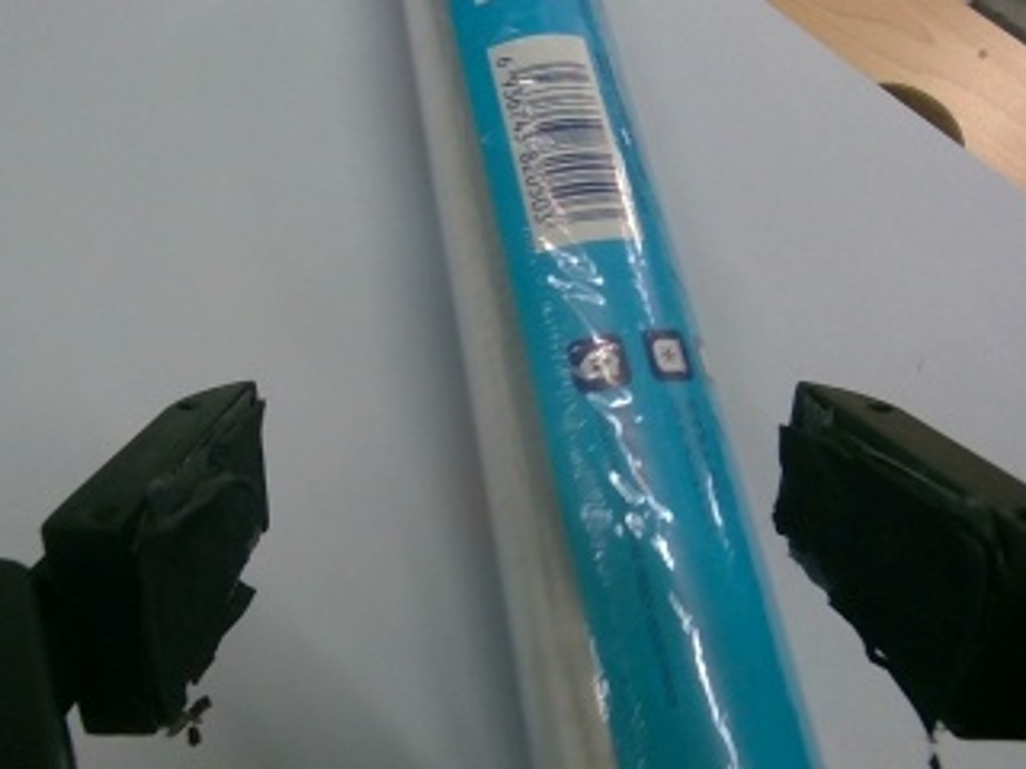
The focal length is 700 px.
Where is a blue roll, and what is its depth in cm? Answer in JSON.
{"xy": [617, 398], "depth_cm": 14.6}
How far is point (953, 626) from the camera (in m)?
0.070
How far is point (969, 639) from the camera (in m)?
0.068
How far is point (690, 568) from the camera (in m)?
0.135
